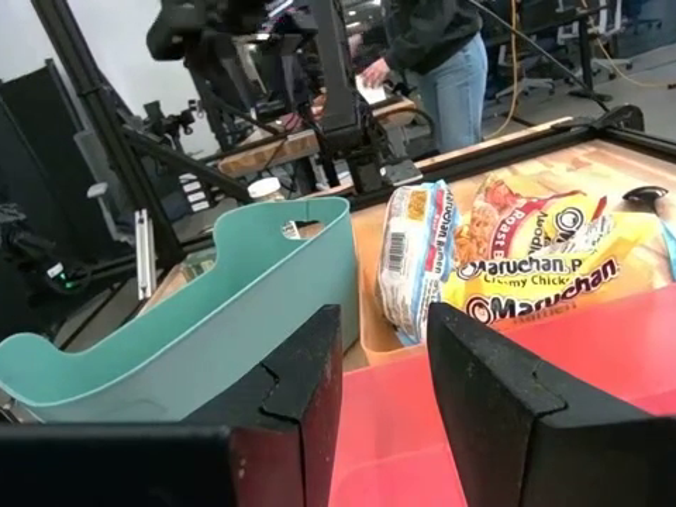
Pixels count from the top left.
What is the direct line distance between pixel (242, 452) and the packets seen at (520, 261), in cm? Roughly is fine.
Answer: approximately 27 cm
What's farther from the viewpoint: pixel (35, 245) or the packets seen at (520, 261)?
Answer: pixel (35, 245)
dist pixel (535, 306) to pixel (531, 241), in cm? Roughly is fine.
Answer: approximately 9 cm
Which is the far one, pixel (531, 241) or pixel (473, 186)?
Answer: pixel (473, 186)
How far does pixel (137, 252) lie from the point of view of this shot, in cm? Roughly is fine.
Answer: approximately 75 cm
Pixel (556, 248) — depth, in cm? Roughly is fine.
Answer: approximately 30 cm
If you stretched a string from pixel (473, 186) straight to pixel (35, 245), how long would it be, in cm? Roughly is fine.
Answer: approximately 76 cm
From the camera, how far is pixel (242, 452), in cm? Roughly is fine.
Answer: approximately 4 cm
